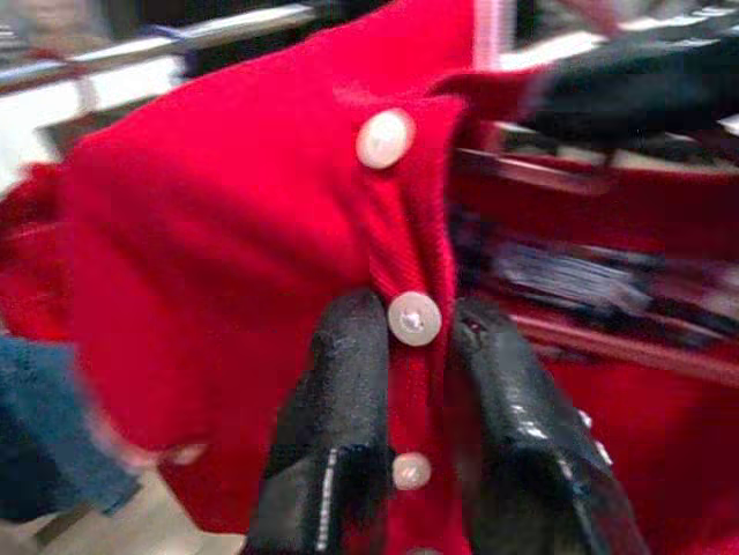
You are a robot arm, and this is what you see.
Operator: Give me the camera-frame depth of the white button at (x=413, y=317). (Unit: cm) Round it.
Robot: 8 cm
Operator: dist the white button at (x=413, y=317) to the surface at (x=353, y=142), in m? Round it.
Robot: 0.04 m
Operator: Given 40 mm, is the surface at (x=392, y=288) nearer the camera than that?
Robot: no
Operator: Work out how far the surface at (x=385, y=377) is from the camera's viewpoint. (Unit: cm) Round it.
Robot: 7 cm
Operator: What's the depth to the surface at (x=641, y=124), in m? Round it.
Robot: 0.12 m
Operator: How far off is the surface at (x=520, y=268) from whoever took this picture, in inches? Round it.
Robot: 6 in
